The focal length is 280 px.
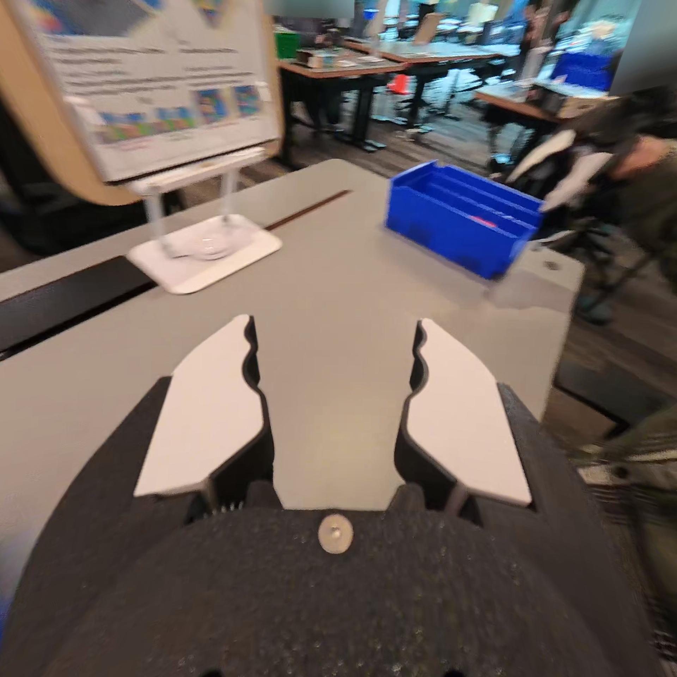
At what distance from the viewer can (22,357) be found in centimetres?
35.7

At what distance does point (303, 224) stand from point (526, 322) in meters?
0.49

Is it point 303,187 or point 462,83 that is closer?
point 303,187

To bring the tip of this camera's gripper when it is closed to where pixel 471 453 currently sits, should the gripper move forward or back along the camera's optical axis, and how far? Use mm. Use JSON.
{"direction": "back", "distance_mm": 76}

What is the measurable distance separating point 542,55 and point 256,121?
7.176ft

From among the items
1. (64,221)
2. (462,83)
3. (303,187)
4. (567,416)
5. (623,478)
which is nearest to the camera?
(623,478)

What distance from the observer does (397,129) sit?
367.2 cm

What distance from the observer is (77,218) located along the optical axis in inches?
37.12

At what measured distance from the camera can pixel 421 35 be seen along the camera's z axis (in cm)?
277.7

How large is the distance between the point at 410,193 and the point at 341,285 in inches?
9.72

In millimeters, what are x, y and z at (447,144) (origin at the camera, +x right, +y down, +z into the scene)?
(1355, -2407, 3515)

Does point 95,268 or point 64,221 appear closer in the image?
point 95,268

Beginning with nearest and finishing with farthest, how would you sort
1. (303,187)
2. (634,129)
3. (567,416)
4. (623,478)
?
(623,478)
(634,129)
(303,187)
(567,416)

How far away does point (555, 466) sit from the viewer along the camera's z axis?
0.07m

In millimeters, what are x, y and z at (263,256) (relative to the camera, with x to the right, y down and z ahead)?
(-143, -157, 543)

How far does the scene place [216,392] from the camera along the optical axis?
82 millimetres

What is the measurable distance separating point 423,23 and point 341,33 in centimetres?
78.0

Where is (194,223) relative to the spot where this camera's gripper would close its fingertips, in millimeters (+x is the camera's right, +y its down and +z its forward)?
(-295, -226, 440)

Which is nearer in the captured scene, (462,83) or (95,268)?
(95,268)

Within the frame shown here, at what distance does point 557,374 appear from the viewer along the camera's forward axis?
20.37 inches

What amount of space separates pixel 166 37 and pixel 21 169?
844 mm

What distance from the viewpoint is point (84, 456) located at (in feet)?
0.97

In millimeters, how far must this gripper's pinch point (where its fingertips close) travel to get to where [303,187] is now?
728

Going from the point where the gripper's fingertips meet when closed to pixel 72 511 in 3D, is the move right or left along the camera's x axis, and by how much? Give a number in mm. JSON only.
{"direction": "left", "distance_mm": 51}

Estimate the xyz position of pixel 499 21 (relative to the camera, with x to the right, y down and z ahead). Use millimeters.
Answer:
(2529, -4983, 4463)

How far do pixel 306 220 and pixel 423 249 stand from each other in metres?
0.27

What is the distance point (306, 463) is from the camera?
1.046 ft
